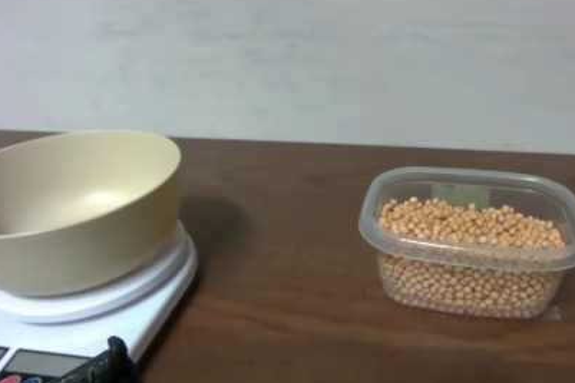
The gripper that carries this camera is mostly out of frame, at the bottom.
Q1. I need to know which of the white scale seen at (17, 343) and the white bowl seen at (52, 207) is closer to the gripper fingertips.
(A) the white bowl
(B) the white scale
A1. (B)

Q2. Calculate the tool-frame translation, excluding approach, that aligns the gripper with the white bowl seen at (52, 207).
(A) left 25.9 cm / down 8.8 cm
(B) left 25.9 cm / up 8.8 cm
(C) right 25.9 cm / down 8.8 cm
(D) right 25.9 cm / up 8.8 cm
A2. (A)

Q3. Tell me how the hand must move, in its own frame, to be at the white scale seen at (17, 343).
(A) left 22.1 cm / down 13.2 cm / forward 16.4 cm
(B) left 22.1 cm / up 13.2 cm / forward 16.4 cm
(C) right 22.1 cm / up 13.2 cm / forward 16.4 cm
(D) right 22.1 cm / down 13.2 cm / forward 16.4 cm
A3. (A)

